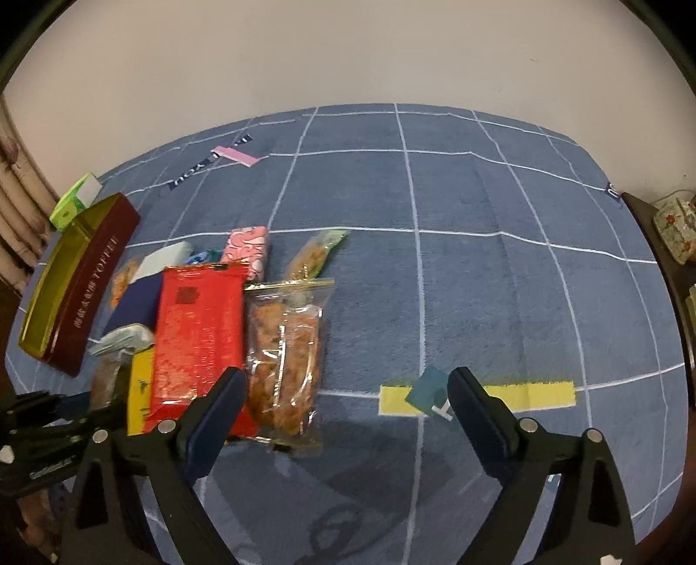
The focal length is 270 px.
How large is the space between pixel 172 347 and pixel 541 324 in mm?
233

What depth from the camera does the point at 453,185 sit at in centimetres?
22.9

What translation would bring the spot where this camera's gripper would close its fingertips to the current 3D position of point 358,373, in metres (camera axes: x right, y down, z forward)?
(0.006, 0.009, 0.024)

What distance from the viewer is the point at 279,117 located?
363mm

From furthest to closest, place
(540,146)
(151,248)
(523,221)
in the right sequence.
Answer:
1. (540,146)
2. (151,248)
3. (523,221)

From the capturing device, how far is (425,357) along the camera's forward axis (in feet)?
0.502

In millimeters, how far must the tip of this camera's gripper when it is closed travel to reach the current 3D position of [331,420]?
37

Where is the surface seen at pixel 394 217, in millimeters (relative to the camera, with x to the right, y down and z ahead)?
(39, -65, 213)

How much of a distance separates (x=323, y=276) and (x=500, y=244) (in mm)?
144

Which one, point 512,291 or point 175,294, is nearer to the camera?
point 175,294

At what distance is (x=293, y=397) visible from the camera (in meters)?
0.135

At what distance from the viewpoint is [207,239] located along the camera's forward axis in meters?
0.228

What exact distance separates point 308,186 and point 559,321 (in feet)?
0.822

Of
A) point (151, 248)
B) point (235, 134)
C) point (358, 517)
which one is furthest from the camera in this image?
point (235, 134)

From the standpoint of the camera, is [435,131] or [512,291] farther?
[435,131]

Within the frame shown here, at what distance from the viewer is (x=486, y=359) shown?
0.482 feet

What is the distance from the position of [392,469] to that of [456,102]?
0.479 metres

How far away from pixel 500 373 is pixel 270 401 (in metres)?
0.136

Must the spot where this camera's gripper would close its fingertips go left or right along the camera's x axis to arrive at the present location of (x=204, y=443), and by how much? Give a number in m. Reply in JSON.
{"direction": "left", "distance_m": 0.046}

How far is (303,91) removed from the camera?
1.129ft

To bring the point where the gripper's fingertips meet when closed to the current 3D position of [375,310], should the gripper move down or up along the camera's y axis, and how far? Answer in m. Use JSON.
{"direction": "up", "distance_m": 0.027}

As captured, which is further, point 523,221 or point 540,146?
point 540,146

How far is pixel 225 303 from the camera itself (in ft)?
0.488

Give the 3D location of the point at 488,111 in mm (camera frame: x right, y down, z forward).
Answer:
(234, -306, 319)

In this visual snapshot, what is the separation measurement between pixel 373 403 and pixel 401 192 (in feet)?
0.595

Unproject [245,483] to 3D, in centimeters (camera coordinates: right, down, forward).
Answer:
(-6.0, 11.2, 12.2)

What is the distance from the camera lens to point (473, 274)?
0.584 feet
